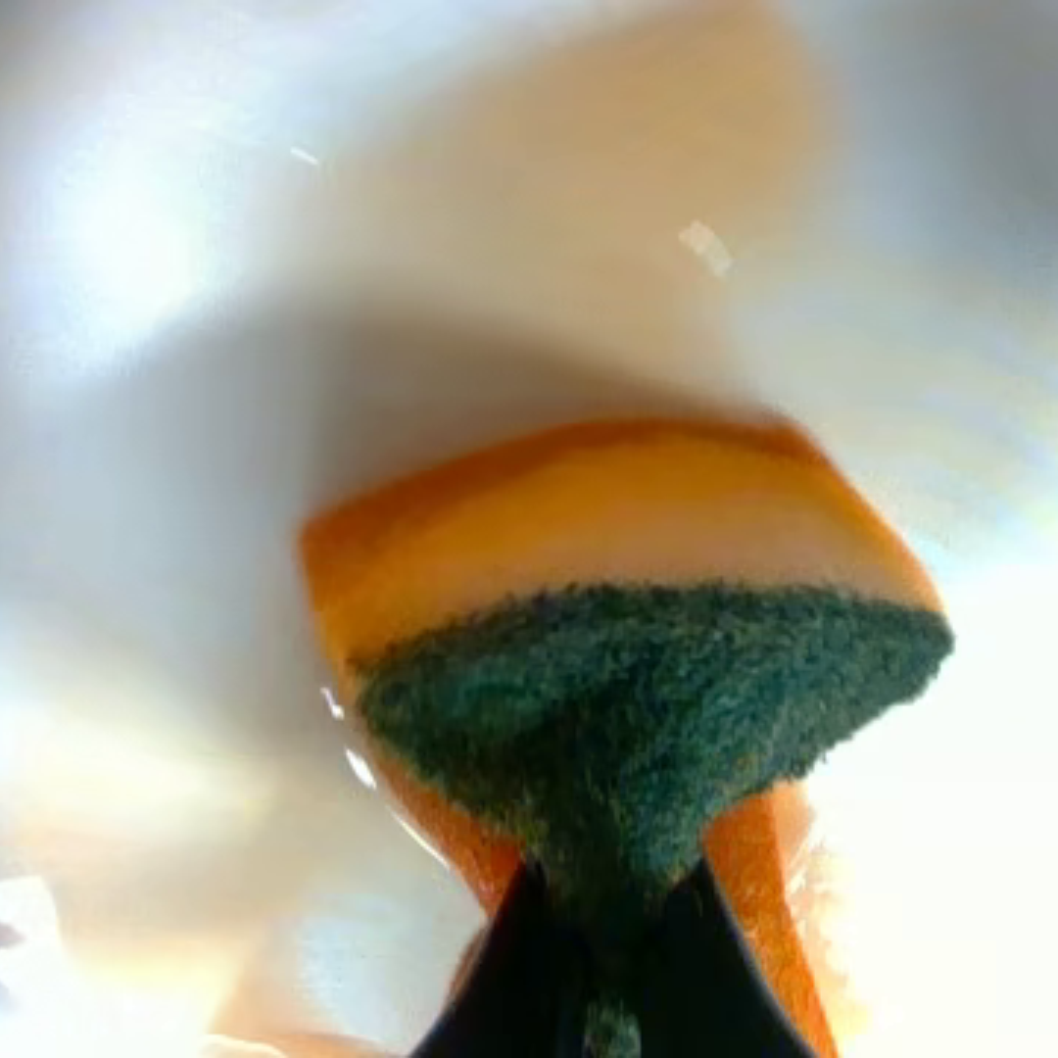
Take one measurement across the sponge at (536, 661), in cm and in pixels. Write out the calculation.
Physical size ~ 5.1 cm
Edge pixels: (313, 597), (826, 746)
Size in the image = sqrt((826 - 313)**2 + (746 - 597)**2) = 534 px
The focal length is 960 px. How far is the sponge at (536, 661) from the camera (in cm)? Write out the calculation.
Depth = focal length * physical size / size in the image = 960 * 5.1 / 534 = 9.2 cm
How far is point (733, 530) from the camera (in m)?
0.090
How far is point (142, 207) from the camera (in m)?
0.073
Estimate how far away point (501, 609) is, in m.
0.085
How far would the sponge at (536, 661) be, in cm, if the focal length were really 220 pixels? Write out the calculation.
Depth = focal length * physical size / size in the image = 220 * 5.1 / 534 = 2.1 cm
